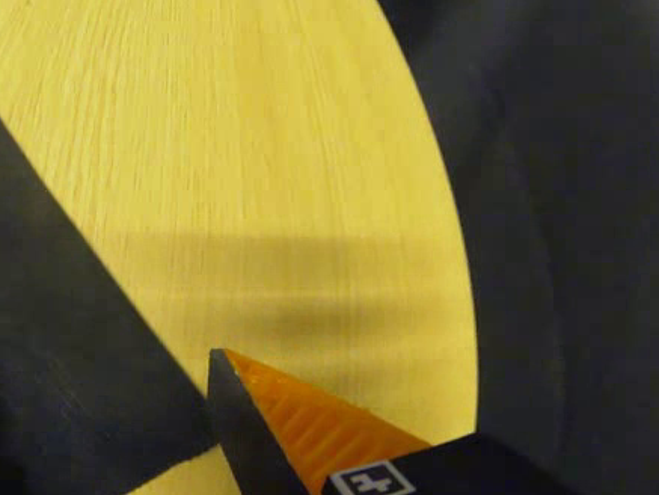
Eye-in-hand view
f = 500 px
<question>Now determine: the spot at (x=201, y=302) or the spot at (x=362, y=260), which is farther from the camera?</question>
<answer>spot at (x=362, y=260)</answer>
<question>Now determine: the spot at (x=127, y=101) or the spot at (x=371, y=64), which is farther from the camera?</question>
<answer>spot at (x=371, y=64)</answer>
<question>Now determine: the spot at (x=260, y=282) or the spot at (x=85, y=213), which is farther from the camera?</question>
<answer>spot at (x=260, y=282)</answer>
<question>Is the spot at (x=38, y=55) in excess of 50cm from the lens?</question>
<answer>No</answer>
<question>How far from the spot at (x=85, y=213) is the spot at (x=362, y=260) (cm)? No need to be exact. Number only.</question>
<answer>14</answer>
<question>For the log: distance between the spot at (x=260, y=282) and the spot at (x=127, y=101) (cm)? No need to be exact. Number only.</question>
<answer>11</answer>
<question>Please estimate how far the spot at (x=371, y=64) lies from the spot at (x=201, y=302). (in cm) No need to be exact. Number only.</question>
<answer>24</answer>
